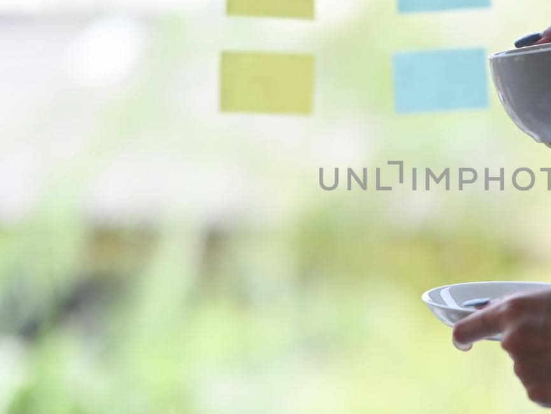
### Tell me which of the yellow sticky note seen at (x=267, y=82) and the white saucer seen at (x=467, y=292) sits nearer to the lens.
The white saucer.

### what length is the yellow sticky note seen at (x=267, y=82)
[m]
Roughly 0.083 m.

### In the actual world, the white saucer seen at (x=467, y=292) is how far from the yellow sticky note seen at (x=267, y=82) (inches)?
Roughly 14.1 in.

